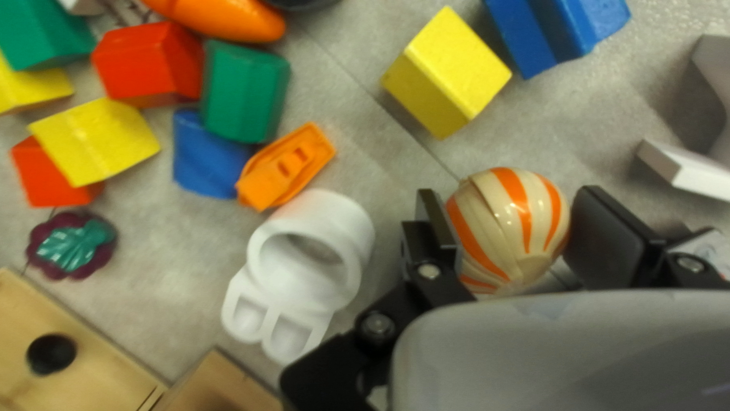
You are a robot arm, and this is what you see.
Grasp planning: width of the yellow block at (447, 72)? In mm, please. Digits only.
38
